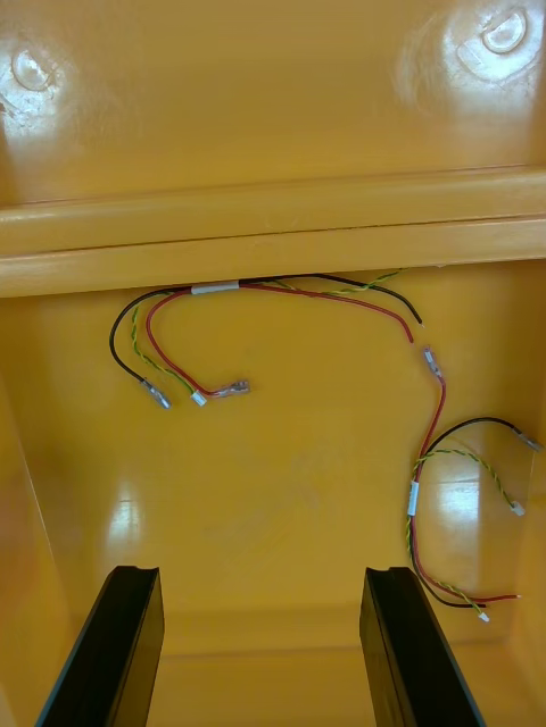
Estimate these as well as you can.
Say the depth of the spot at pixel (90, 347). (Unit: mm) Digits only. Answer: 241
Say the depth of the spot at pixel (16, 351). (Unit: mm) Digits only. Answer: 242
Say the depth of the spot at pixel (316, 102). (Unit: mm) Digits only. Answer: 203
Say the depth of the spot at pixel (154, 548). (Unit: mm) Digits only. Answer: 285
